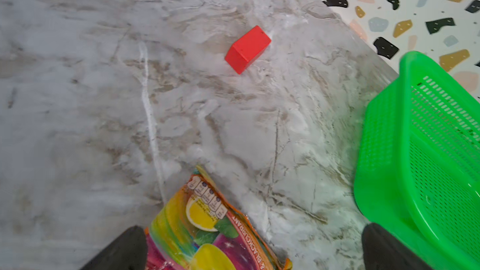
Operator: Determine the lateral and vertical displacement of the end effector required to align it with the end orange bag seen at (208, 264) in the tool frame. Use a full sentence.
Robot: To center the end orange bag seen at (208, 264) on the tool axis, the gripper moves 3.4 centimeters left and 8.4 centimeters down.
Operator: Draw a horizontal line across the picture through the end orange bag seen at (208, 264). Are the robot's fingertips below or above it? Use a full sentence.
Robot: In the picture, the robot's fingertips are above the end orange bag seen at (208, 264).
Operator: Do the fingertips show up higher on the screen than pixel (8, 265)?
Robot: Yes.
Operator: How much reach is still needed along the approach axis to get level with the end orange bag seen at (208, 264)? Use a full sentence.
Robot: The approach-axis offset between the TCP and the end orange bag seen at (208, 264) is 3.9 centimeters.
